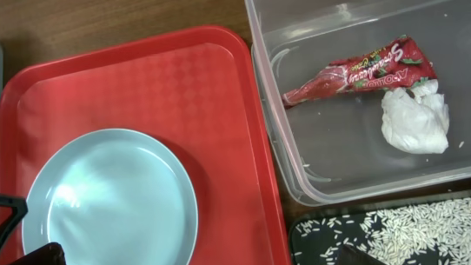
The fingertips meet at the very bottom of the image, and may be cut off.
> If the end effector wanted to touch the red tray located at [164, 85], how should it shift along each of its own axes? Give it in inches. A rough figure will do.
left by 2 inches / up by 0 inches / forward by 10 inches
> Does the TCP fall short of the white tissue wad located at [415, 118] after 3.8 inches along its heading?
yes
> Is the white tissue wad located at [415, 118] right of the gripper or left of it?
right
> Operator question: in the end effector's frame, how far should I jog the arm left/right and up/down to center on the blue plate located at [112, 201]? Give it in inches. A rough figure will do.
left by 4 inches / down by 4 inches
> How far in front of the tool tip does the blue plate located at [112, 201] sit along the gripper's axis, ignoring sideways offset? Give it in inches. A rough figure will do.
7 inches
